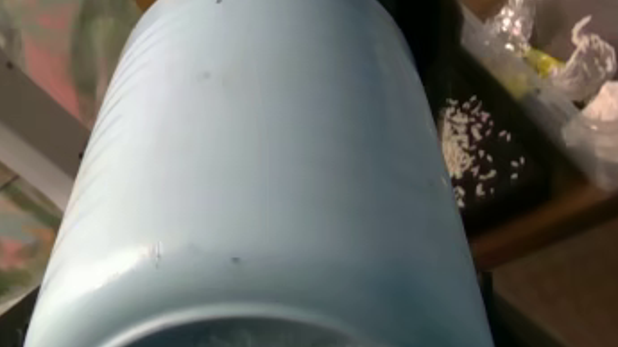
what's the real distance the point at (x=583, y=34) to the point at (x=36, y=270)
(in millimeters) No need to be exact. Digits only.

1317

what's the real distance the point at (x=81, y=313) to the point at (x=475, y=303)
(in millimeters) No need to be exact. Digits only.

46

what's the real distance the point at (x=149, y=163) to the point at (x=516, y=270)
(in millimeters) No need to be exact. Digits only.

478

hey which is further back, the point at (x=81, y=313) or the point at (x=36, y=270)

point at (x=36, y=270)

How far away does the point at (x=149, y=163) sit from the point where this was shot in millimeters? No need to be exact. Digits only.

71

